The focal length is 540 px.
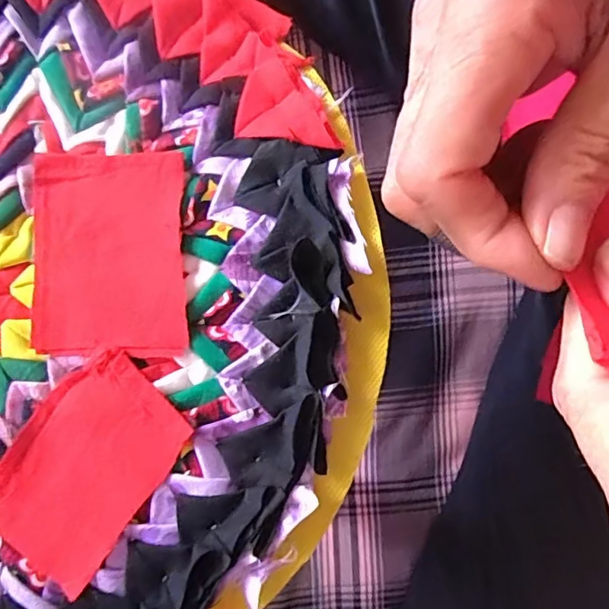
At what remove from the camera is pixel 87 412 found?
0.611ft

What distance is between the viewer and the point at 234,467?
0.19 m

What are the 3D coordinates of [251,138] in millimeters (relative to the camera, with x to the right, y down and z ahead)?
(-19, -59, 195)

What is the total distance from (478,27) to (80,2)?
0.16 m

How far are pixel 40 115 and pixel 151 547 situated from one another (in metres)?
0.16

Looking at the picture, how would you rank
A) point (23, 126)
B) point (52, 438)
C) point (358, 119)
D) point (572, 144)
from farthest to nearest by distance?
1. point (358, 119)
2. point (23, 126)
3. point (52, 438)
4. point (572, 144)

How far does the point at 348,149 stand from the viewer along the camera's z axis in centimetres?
19.3

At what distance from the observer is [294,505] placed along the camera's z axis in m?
0.18

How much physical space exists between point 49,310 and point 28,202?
0.04 m

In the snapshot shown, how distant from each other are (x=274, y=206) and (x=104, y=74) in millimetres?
84

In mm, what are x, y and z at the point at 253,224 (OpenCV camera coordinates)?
(-18, -28, 190)

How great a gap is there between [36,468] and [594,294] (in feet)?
0.60

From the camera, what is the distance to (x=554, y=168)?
14.3 cm

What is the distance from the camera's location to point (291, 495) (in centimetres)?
17.9

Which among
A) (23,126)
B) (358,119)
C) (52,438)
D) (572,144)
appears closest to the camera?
(572,144)

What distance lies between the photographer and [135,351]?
7.48 inches

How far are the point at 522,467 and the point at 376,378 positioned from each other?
256 millimetres

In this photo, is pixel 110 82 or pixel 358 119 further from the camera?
pixel 358 119

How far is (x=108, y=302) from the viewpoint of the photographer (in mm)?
193

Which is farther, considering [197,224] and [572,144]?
[197,224]

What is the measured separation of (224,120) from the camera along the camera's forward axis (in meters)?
0.20

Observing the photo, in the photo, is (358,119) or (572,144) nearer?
(572,144)

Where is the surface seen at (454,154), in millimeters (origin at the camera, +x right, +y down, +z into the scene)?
(37, -37, 133)
